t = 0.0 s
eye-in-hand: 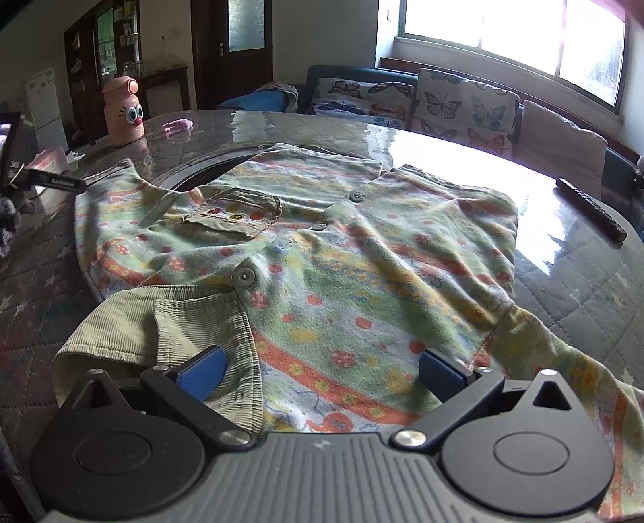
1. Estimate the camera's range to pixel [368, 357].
15.4 cm
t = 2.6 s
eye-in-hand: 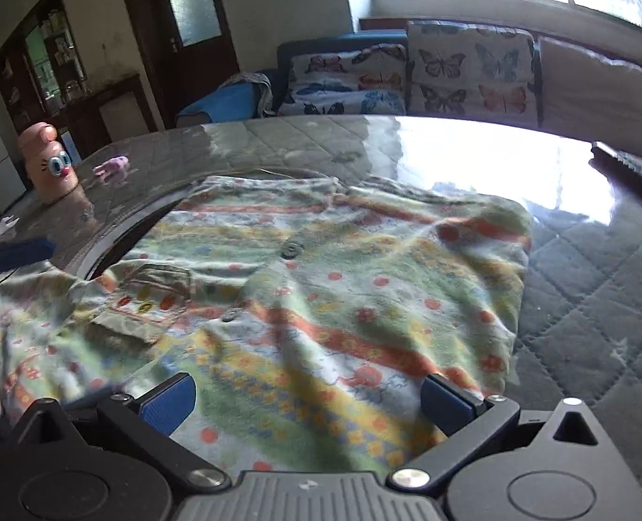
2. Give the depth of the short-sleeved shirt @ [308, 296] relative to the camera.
21.3 cm
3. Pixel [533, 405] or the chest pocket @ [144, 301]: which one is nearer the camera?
pixel [533, 405]
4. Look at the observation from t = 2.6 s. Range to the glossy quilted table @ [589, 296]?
18.1 cm
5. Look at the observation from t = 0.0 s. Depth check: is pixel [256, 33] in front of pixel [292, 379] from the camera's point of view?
nope
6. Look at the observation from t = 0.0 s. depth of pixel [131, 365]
13.4 cm
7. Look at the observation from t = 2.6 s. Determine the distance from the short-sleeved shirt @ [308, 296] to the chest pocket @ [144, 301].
13.0 cm
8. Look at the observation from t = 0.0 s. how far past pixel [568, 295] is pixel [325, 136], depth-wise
24.8 cm
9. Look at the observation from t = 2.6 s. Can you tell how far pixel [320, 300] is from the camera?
20.8 cm
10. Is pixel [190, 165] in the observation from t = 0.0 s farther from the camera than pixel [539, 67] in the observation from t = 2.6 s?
nope
